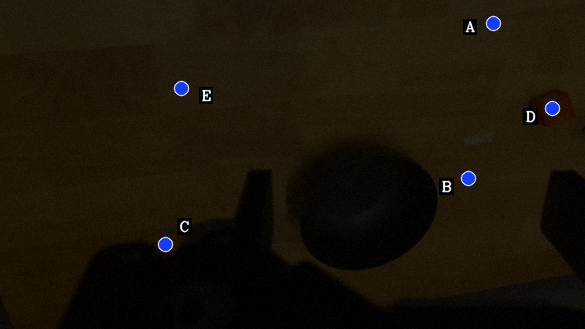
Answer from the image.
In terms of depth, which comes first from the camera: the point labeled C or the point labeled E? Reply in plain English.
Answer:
The point labeled E is closest.
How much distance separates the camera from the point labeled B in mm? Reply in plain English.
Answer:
I'd say 657 mm.
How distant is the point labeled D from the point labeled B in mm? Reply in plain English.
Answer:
About 134 mm apart.
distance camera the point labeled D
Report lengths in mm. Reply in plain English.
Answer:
Looks like 608 mm.
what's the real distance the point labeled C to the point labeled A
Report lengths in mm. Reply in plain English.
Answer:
~465 mm
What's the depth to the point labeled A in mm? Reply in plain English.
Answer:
555 mm or so.
